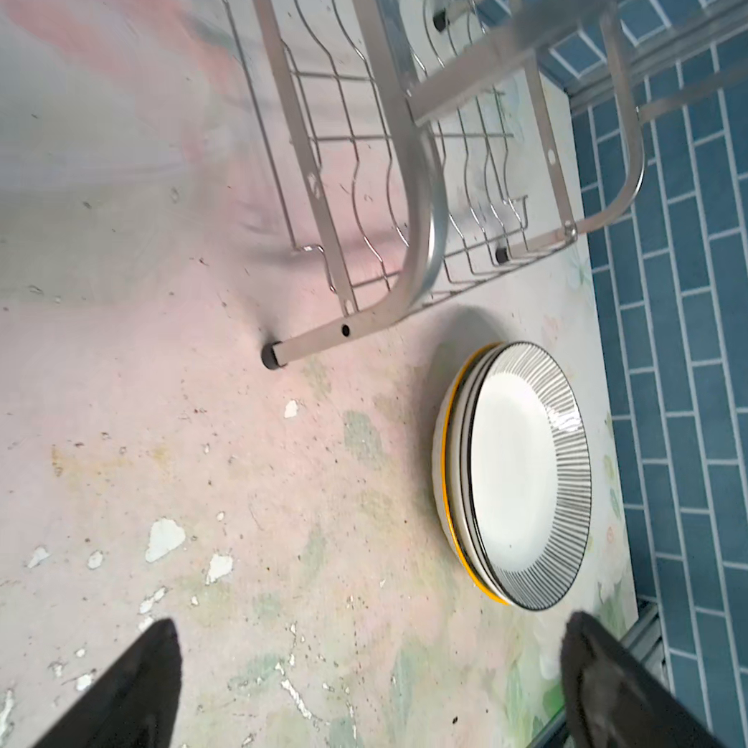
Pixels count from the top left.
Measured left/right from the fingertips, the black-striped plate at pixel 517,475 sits 5.2 inches to the right.
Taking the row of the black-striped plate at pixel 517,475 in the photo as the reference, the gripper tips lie below it.
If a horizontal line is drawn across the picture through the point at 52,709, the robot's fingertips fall above it.
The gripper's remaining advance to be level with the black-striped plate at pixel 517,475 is 11.0 inches.
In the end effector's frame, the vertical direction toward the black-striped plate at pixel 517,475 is down.
